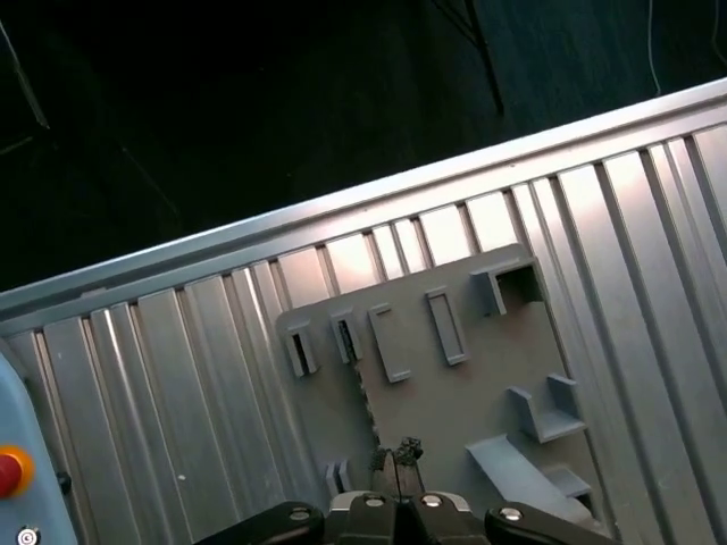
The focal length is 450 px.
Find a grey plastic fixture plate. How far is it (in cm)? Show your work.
Position in the image: (454, 399)
Edges: (314, 454), (569, 378)
Span in pixels = sqrt((569 - 314)^2 + (454 - 378)^2) = 266 px
Real span ≈ 20.1 cm
Distance = focal length * real span / span in pixels = 450 * 20.1 / 266 = 34.0 cm
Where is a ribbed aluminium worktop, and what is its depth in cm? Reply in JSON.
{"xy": [170, 375], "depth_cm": 35.7}
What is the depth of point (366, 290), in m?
0.355
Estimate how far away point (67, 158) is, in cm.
118.5
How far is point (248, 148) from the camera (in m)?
1.195
